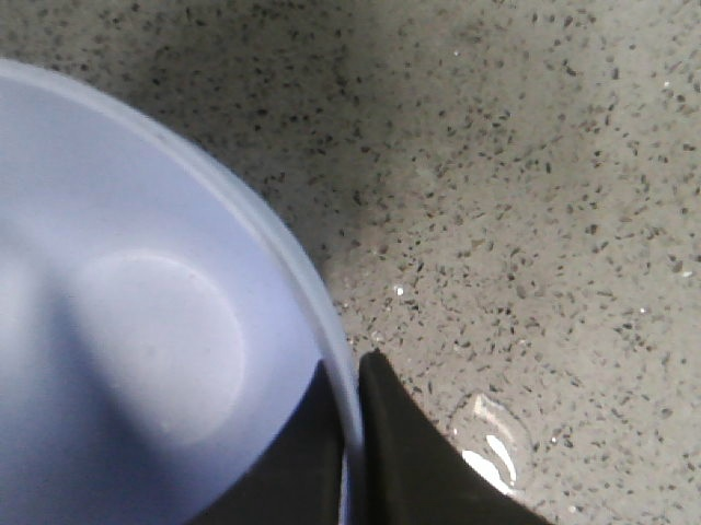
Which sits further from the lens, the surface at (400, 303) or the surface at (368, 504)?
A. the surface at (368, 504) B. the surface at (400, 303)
B. the surface at (400, 303)

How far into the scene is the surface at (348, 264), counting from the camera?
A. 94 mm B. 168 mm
B. 168 mm

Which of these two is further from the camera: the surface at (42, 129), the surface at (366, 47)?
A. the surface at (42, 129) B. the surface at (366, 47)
B. the surface at (366, 47)

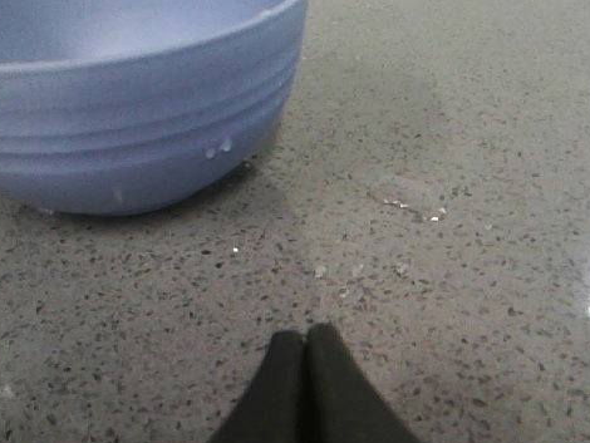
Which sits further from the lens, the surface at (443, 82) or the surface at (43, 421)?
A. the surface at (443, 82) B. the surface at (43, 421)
A. the surface at (443, 82)

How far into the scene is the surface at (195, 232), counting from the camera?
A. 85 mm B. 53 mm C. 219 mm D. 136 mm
C. 219 mm

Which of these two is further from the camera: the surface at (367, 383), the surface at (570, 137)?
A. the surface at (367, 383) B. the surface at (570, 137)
B. the surface at (570, 137)

